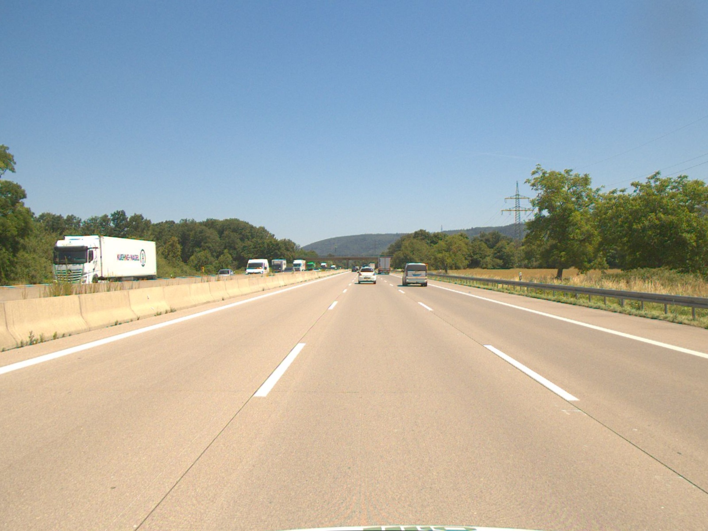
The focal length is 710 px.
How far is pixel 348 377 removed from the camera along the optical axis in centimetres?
991

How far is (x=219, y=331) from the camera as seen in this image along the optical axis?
17069 millimetres

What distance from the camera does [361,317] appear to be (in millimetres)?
21858

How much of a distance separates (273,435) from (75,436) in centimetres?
181

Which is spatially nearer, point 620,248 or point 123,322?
point 123,322

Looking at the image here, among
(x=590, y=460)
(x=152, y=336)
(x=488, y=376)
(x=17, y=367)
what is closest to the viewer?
(x=590, y=460)

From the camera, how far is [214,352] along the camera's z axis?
12973mm

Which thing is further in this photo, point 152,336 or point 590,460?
point 152,336

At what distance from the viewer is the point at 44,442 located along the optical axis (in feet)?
21.0

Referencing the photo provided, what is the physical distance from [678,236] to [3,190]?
56.8 m

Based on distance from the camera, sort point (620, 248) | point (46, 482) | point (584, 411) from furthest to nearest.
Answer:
point (620, 248) > point (584, 411) > point (46, 482)

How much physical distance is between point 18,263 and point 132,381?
58.4 metres

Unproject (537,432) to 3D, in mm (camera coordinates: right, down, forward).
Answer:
(1705, 1480, 6575)

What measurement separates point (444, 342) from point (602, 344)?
3.21 m

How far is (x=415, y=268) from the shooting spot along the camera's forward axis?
58865 mm

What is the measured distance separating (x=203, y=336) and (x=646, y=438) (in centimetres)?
1091

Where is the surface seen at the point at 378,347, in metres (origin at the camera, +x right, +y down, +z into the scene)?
(0.47, 1.52, 13.91)

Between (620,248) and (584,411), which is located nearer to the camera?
(584,411)

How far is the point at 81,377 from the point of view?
9999mm

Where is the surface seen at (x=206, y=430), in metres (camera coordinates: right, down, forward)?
(-1.38, 1.48, 6.77)

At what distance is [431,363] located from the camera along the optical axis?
11.4 meters

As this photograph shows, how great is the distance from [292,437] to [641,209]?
51972 millimetres

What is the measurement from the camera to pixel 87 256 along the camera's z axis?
53211 mm
